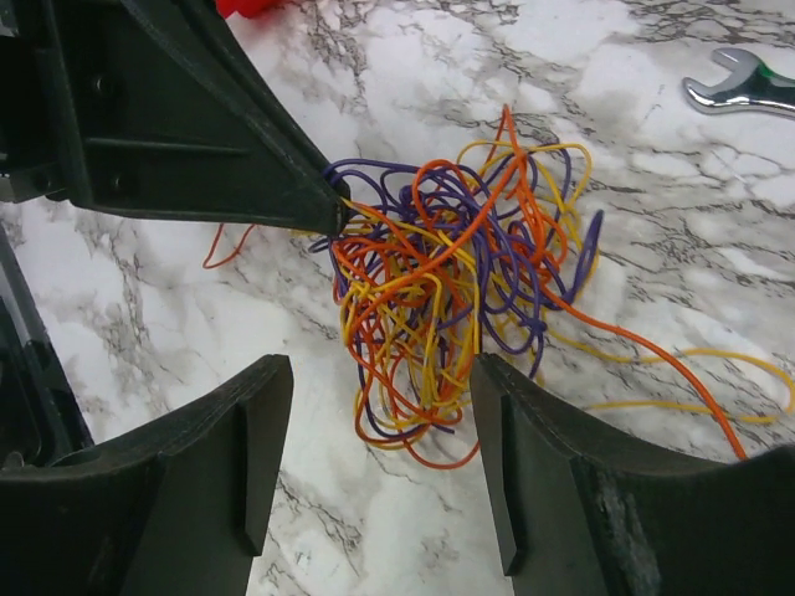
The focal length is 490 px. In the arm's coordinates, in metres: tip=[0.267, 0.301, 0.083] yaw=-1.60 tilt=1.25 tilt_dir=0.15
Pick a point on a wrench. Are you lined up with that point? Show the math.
Wrench: pixel (752, 87)
Going straight down, the gripper lands at: (451, 389)
Error right in the picture ~ 0.123 m
Error up in the picture ~ 0.103 m
Picture right, in the arm's axes = (cos(yaw), sin(yaw)) = (cos(-1.60), sin(-1.60)) = (-0.029, -1.000)
Picture up, in the arm's axes = (-sin(yaw), cos(yaw)) = (1.000, -0.029)
Move = error right * picture right + error up * picture up = 0.123 * (-0.029, -1.000) + 0.103 * (1.000, -0.029) = (0.099, -0.126) m
New position = tip + move = (0.267, 0.301) + (0.099, -0.126) = (0.366, 0.175) m
Length of the move = sqrt(0.099**2 + (-0.126)**2) = 0.160 m
Lined up (within 0.02 m)? 0.160 >= 0.02, so no
